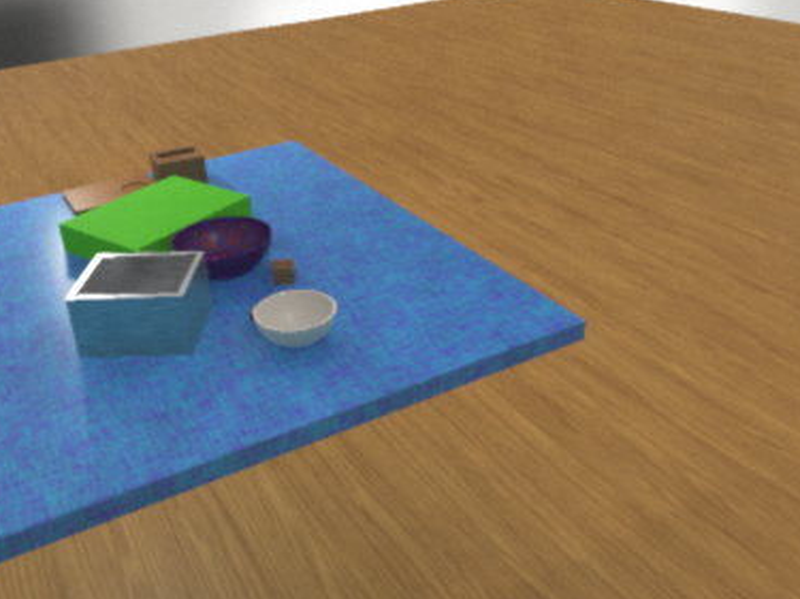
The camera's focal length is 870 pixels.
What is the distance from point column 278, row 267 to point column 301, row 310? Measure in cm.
11
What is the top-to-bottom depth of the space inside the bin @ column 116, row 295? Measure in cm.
7
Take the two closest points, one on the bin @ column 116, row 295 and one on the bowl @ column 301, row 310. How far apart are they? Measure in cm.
7
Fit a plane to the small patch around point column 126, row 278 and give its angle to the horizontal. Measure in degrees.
90
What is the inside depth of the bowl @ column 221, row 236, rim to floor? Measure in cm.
4
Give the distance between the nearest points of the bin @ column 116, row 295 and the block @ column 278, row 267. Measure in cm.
9
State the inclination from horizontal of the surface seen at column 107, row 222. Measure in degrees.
0
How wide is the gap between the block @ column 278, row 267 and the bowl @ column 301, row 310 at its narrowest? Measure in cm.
9
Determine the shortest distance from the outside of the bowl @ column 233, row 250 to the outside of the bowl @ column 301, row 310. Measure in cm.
12
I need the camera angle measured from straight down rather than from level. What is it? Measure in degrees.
61
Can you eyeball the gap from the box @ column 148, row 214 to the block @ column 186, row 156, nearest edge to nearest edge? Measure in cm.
5
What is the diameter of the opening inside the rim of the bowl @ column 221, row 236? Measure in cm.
14
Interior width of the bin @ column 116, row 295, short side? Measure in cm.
10
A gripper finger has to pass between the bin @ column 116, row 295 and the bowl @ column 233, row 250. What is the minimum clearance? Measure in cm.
4
